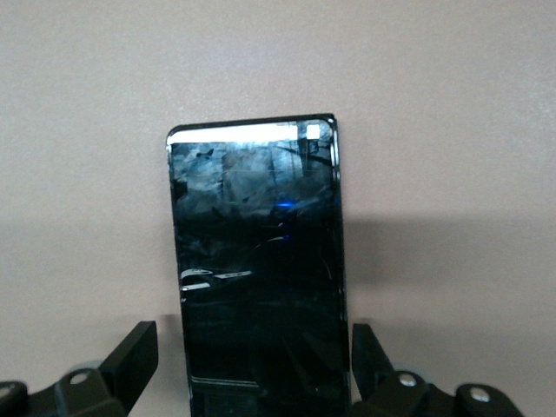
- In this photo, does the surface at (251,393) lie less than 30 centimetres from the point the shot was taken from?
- Yep.
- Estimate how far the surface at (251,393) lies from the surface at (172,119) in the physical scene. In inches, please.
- 5.0 inches.
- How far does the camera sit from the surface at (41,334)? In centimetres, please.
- 16.1 centimetres.
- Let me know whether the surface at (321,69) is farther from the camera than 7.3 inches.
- Nope.
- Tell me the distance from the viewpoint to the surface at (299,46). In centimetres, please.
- 14.4 centimetres.
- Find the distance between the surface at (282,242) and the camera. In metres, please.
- 0.142 metres.
